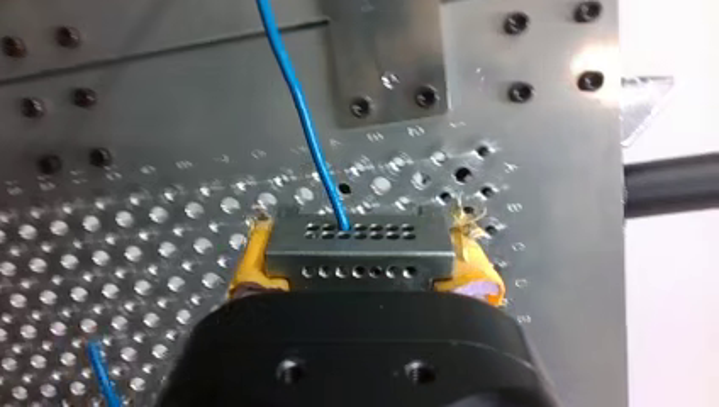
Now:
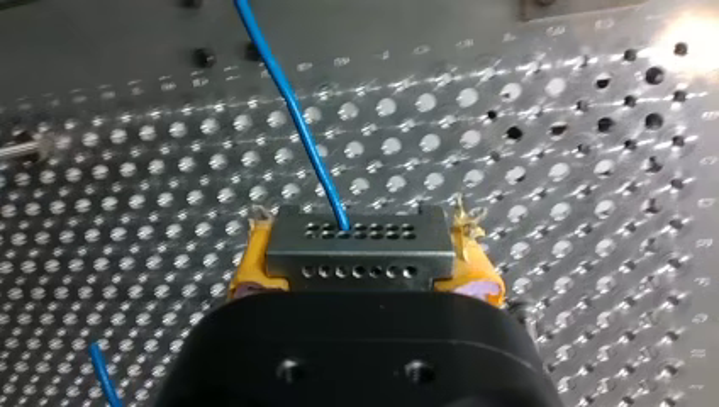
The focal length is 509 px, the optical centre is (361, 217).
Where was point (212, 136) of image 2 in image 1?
[60, 238]
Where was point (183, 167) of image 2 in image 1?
[33, 268]
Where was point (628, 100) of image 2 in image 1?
[444, 195]
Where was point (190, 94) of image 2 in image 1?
[35, 197]
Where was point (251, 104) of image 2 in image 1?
[97, 206]
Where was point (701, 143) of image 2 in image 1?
[510, 231]
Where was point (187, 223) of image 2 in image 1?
[41, 323]
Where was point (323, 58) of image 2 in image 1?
[163, 162]
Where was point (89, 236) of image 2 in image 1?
out of view
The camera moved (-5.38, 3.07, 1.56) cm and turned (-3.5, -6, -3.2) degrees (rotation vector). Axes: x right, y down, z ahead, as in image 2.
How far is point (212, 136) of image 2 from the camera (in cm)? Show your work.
Match in image 1: (60, 238)
Lens distortion: small
With the camera's turn undone = (60, 238) rotated by (3.5, 6, 3.2) degrees = (128, 192)
Shift in x = 128 - 212 = -84 px
Pixels from centre = 128 - 361 = -233 px
Depth = (focal length × move right - pixels from centre × move ahead) / shift = (509 × (-5.38) - (-233) × 1.56) / (-84) = (-2738.42 - (-363.48)) / (-84) = -2374.94 / (-84) = 28.3 cm
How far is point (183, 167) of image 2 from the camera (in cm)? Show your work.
Match in image 1: (33, 268)
Lens distortion: small
With the camera's turn undone = (33, 268) rotated by (3.5, 6, 3.2) degrees = (103, 219)
Shift in x = 103 - 183 = -80 px
Pixels from centre = 103 - 361 = -258 px
Depth = (focal length × move right - pixels from centre × move ahead) / shift = (509 × (-5.38) - (-258) × 1.56) / (-80) = (-2738.42 - (-402.48)) / (-80) = -2335.94 / (-80) = 29.2 cm
